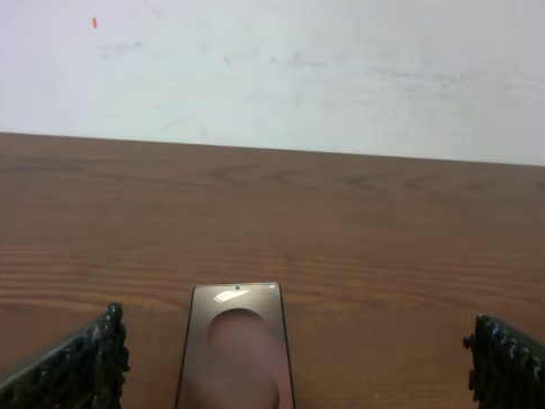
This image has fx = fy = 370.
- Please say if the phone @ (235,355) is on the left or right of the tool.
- Left
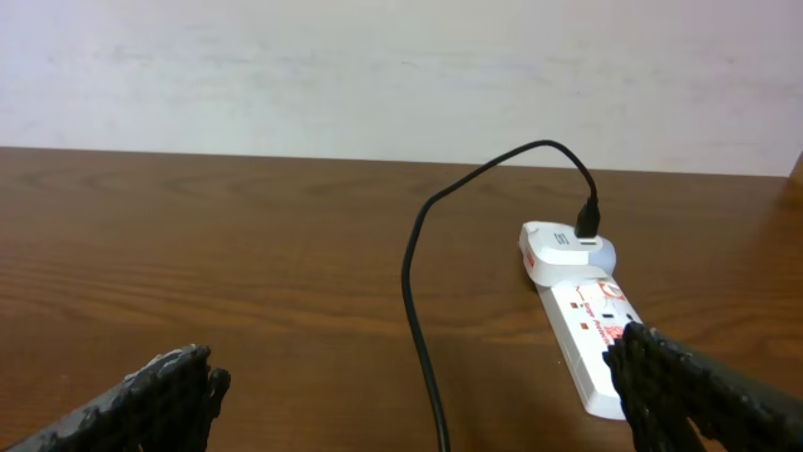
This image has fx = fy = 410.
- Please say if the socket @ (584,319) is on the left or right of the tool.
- Right
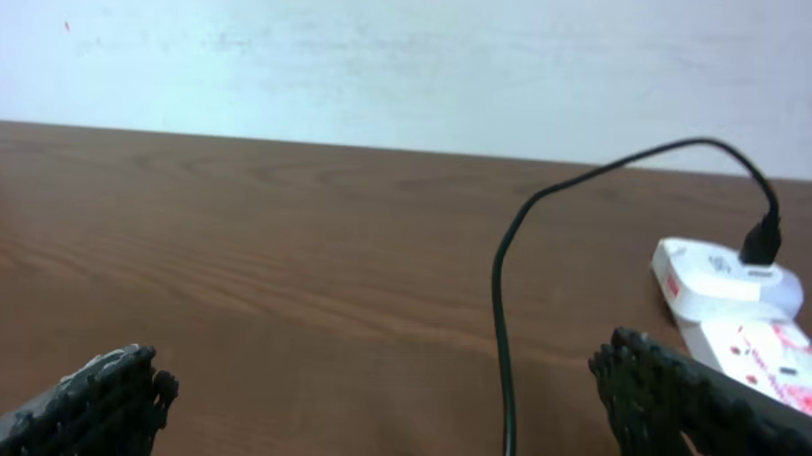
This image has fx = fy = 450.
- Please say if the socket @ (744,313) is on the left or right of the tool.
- Right
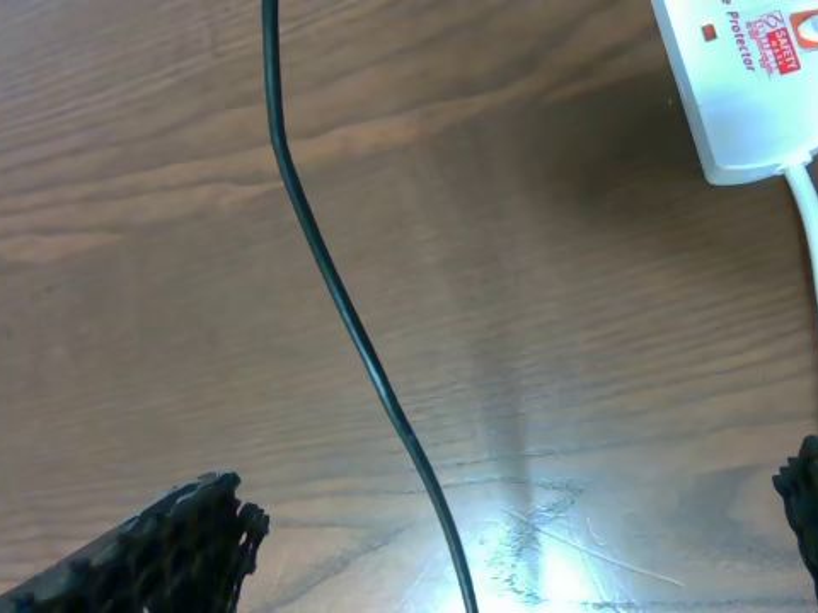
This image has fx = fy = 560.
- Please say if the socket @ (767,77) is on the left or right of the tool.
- Right
